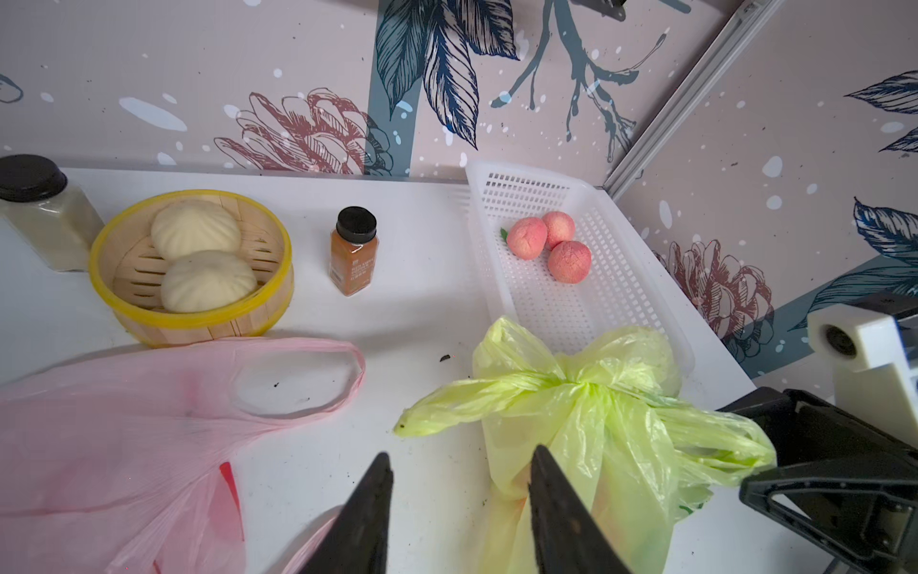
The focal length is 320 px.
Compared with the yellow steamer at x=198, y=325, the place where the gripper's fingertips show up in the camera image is lower.
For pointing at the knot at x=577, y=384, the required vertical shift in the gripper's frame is down.
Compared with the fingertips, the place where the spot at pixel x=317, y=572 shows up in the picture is lower.
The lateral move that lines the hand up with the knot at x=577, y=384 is 7.5 cm to the right.
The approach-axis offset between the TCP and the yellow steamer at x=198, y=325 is 18.0 cm.
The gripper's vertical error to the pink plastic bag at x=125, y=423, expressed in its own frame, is 13.0 cm down.
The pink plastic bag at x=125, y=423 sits 32.8 cm from the gripper's fingertips.
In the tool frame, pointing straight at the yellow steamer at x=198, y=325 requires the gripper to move down.
